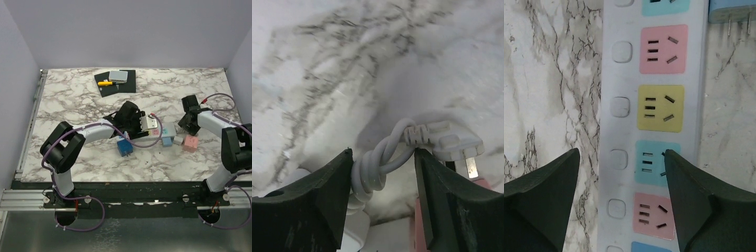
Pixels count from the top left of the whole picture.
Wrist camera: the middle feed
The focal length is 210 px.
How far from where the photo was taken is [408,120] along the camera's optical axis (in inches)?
5.67

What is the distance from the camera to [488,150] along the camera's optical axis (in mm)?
146

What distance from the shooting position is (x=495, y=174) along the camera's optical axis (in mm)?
153

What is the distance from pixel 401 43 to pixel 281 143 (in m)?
0.121

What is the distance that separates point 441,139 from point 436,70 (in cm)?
4.5

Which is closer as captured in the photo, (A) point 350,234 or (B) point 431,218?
(B) point 431,218

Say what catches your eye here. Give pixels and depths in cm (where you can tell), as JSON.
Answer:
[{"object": "white plug", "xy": [449, 142], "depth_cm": 13.3}, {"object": "coiled cord", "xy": [372, 170]}]

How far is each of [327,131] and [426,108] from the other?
7.6 centimetres

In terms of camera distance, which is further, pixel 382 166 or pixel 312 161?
pixel 312 161

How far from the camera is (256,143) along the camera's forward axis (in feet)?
0.573

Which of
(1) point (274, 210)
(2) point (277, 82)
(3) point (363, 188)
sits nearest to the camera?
(1) point (274, 210)

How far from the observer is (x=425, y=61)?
132 millimetres

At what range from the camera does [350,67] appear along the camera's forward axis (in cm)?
14.1

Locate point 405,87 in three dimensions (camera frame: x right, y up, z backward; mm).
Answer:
(19, 26, -140)

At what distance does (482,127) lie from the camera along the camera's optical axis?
0.462 feet

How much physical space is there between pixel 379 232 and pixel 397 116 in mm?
97

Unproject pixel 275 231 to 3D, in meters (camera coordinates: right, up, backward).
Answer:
(-0.027, -0.028, -0.056)

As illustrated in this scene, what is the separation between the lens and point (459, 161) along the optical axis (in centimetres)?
15.2
